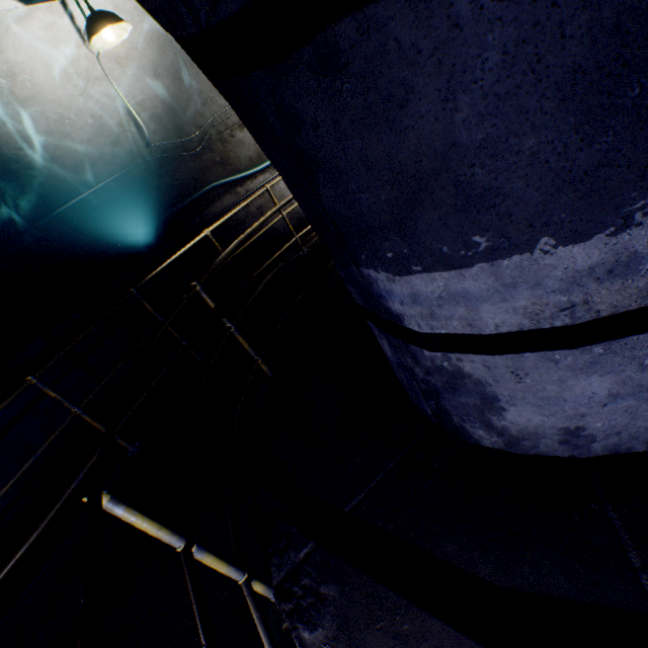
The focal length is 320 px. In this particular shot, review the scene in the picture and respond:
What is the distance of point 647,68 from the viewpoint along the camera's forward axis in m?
0.69

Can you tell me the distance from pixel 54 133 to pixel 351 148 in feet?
16.6

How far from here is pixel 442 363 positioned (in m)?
1.55

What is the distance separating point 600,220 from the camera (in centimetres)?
91

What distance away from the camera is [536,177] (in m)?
0.86

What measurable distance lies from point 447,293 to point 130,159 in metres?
5.70

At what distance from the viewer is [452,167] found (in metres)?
0.90

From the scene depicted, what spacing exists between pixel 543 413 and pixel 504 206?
1070mm

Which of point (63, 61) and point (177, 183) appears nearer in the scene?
point (63, 61)

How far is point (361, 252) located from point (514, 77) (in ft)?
2.37

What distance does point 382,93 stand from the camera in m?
0.83

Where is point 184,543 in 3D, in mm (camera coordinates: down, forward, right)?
(983, 1453, -624)

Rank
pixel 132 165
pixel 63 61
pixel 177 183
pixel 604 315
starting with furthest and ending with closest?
pixel 177 183 > pixel 132 165 > pixel 63 61 > pixel 604 315

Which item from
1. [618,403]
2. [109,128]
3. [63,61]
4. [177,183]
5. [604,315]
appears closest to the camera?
[604,315]

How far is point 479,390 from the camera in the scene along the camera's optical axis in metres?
1.56

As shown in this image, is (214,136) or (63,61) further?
(214,136)

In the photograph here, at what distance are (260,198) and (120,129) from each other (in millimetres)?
2591

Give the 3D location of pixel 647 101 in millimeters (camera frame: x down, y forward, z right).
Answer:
(-498, 726, 724)

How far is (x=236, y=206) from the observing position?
254 inches

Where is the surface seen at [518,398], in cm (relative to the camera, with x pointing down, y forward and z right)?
(34, 149, 89)

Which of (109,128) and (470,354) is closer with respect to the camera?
(470,354)

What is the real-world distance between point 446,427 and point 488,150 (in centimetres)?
170

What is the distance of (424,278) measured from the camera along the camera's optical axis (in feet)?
4.04
